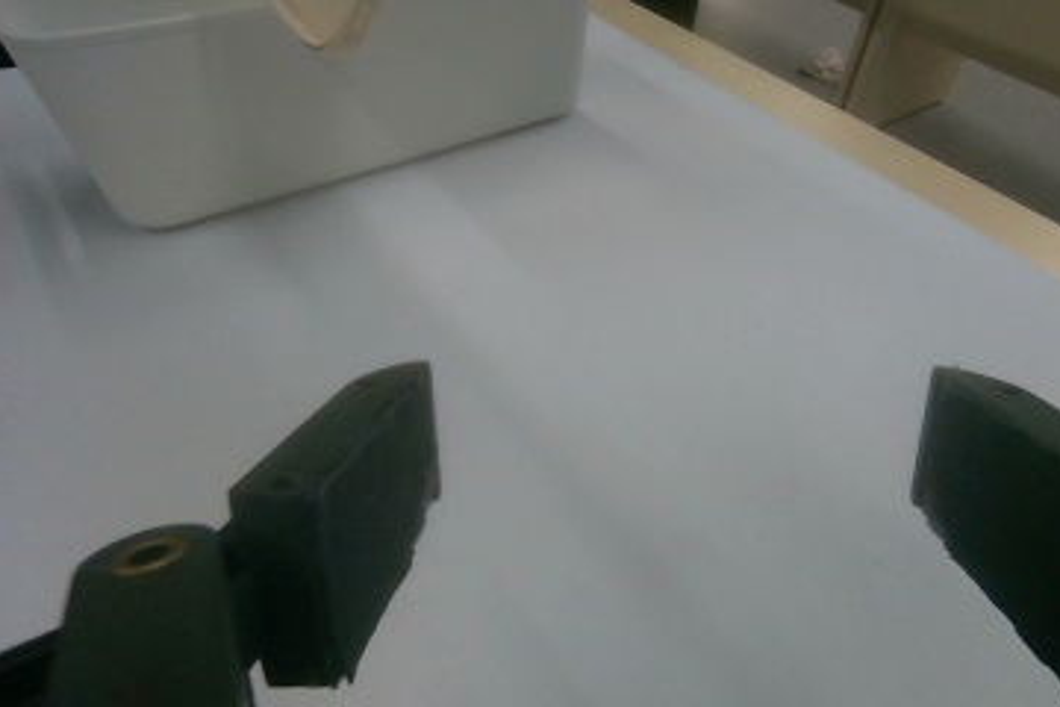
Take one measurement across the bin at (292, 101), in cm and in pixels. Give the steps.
Real size ≈ 25.0 cm
Opposite edges: (51, 113), (566, 113)
Apparent size = 566 - 51 = 515 px
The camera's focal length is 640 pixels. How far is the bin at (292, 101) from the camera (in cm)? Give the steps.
Depth = focal length × real size / apparent size = 640 × 25.0 / 515 = 31.1 cm
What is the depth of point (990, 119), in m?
2.088
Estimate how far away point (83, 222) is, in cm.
30.3
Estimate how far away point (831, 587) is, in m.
0.214
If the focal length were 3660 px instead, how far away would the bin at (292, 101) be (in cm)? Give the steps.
Depth = focal length × real size / apparent size = 3660 × 25.0 / 515 = 177.7 cm
